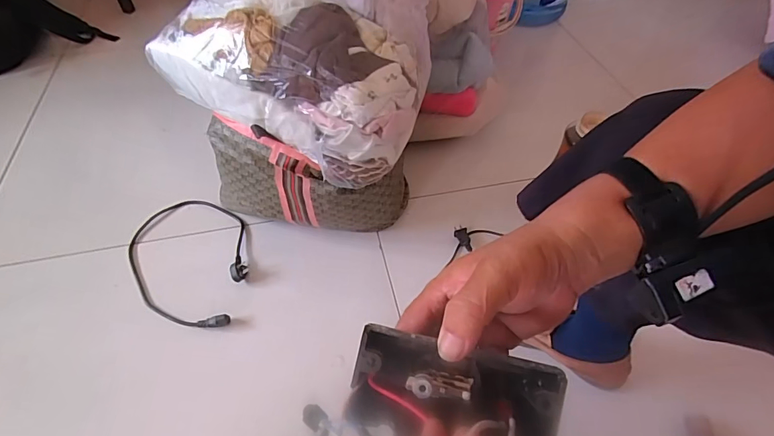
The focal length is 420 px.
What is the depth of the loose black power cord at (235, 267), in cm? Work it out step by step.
Opposite edges: (189, 199), (190, 327)
Real size ≈ 24.2 cm
Size in pixels = √((190 − 189)² + (327 − 199)²) = 128 px
Distance from the camera = focal length × real size ÷ size in pixels = 420 × 24.2 ÷ 128 = 79.4 cm
